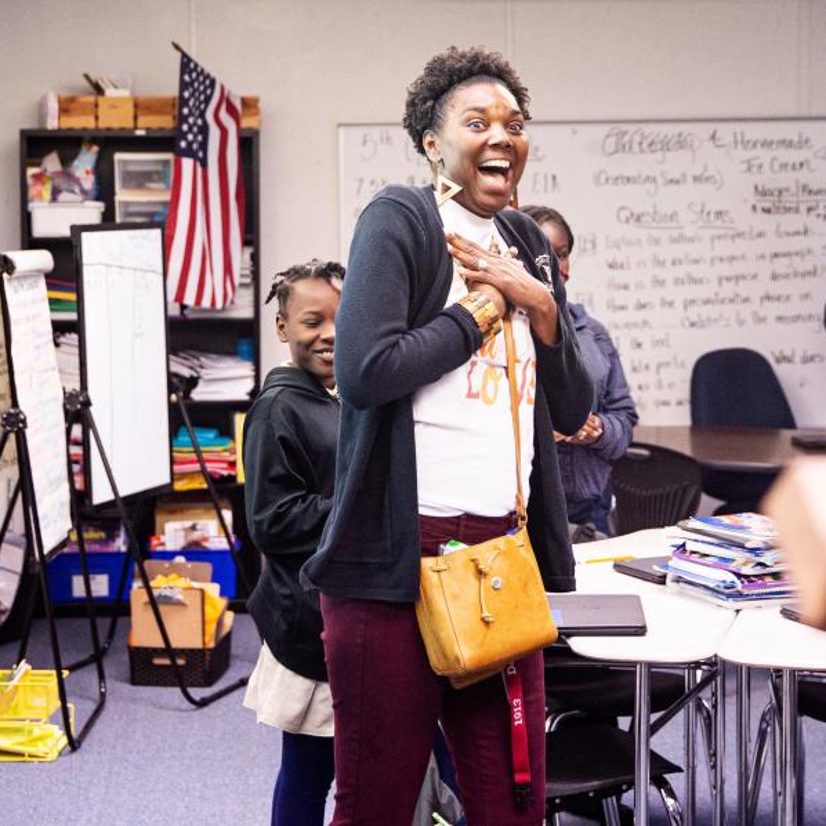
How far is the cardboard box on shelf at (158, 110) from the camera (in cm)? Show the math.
Edge pixels: (134, 112), (176, 112)
Physical size ≈ 16.5 cm
Size in the image = 176 − 134 = 42 px
Focal length ≈ 1290 px
Depth = focal length × physical size / size in the image = 1290 × 16.5 / 42 = 506.8 cm
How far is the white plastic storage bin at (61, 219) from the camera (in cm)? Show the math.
Edge pixels: (29, 220), (102, 219)
Physical size ≈ 28.3 cm
Size in the image = √((102 − 29)² + (220 − 219)²) = 73 px
Depth = focal length × physical size / size in the image = 1290 × 28.3 / 73 = 500.1 cm
